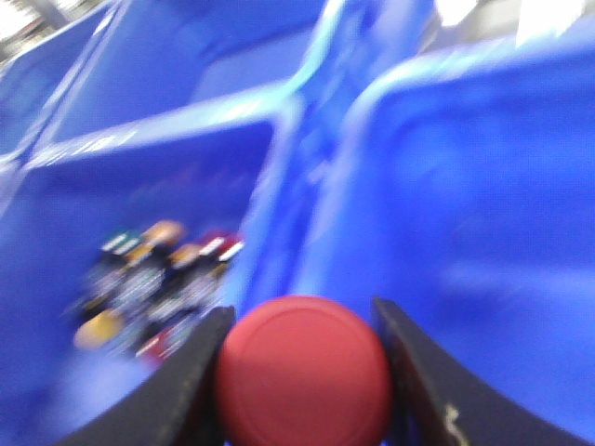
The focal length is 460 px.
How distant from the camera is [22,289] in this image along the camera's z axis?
56.1 cm

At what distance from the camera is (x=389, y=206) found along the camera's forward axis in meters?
0.289

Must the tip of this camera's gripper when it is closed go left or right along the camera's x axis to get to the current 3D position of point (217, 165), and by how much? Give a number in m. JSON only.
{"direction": "left", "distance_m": 0.074}

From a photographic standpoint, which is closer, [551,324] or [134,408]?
[134,408]

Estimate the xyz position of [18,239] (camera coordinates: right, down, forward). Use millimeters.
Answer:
(-334, 33, 559)

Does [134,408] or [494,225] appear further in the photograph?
[494,225]

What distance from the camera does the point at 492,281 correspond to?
0.353 metres

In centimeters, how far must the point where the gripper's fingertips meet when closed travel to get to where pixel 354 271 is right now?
14.3

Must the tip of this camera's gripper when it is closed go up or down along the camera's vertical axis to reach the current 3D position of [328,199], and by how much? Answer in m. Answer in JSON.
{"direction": "up", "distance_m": 0.040}

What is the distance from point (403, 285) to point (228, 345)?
22.3 centimetres

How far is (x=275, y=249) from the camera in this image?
288mm

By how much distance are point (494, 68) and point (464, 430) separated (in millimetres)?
229

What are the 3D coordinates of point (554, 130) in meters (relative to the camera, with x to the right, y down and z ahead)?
(0.150, -0.047, 0.267)

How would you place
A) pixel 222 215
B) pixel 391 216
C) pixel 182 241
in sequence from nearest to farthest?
pixel 391 216 → pixel 222 215 → pixel 182 241

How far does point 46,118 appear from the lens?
0.614m

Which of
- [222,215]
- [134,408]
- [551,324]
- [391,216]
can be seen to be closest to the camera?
[134,408]

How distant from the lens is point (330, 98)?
1.141ft

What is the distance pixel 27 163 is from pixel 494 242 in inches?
20.81

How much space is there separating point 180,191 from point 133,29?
1.141 feet

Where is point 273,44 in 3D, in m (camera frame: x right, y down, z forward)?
(-0.032, -0.262, 0.715)

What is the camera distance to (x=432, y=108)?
282mm

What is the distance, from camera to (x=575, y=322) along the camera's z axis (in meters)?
0.310

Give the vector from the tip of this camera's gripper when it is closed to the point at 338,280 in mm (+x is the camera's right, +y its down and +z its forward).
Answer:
(21, 5, 129)

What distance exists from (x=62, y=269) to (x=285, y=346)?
58.6 cm

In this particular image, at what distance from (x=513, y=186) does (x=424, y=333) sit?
26.5 centimetres

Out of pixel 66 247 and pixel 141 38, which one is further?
pixel 141 38

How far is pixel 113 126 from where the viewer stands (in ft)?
2.186
